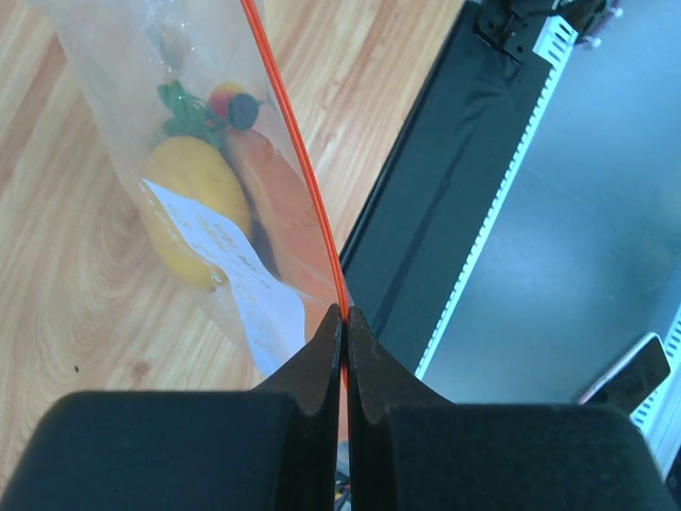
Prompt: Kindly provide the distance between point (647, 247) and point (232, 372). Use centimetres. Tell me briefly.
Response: About 52.4 cm apart.

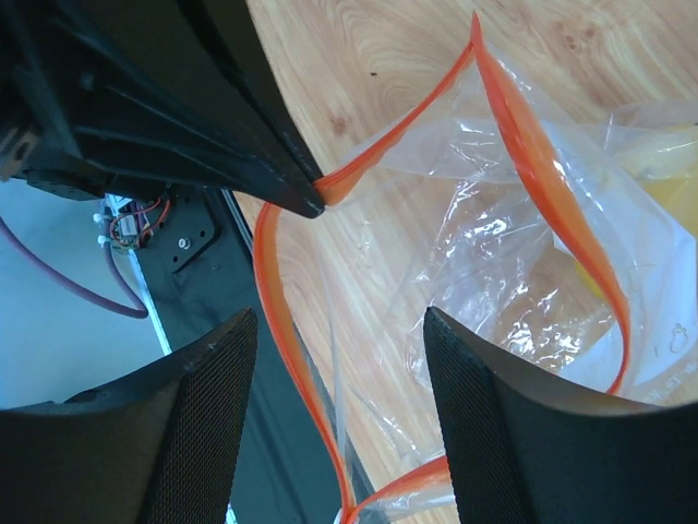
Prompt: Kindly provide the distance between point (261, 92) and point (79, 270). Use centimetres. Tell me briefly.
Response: About 46.7 cm apart.

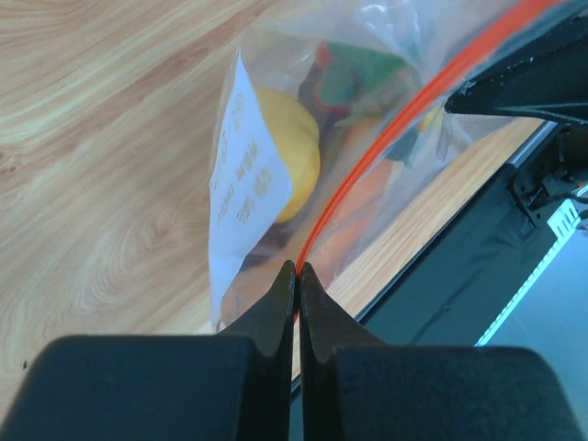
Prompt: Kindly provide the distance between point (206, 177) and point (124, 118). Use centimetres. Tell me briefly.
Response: About 7.3 cm apart.

